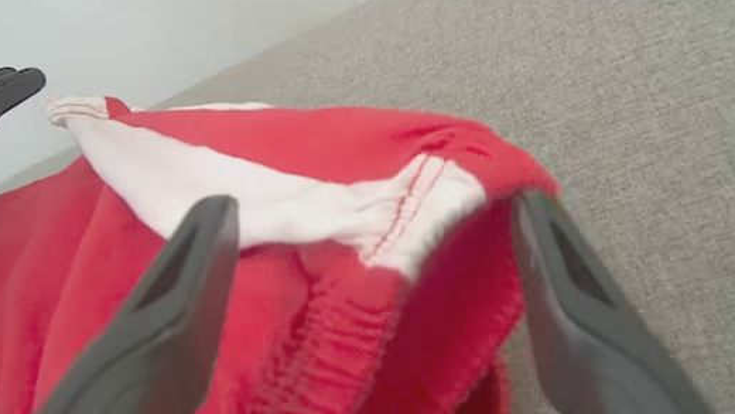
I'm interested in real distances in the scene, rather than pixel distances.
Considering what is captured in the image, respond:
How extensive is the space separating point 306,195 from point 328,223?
1.2 centimetres

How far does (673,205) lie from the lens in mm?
161

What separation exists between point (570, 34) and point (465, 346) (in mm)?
140

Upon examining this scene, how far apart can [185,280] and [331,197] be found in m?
0.039

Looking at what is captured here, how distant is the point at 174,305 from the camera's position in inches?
3.46

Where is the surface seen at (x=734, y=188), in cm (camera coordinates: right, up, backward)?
(8.4, 0.4, -15.6)

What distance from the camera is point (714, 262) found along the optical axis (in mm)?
148

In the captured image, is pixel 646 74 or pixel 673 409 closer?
pixel 673 409

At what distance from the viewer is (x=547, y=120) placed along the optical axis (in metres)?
0.203

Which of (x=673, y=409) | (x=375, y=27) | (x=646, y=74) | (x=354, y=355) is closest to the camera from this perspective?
(x=673, y=409)

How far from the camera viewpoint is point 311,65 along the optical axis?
1.040 feet

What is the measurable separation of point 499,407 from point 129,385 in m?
0.088

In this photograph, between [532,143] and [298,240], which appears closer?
[298,240]

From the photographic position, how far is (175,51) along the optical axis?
0.563 m

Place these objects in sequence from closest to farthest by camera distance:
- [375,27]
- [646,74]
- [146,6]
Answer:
[646,74] → [375,27] → [146,6]

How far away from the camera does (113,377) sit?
0.078 meters

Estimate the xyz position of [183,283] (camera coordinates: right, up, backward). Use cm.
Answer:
(-2.4, -1.0, -9.2)

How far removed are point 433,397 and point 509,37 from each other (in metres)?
0.162

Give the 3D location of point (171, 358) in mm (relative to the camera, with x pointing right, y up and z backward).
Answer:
(-23, -18, -84)

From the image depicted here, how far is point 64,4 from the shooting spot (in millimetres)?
542

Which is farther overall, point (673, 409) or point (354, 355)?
point (354, 355)

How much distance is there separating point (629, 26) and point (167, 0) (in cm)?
41.1

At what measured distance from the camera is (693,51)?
0.191 m
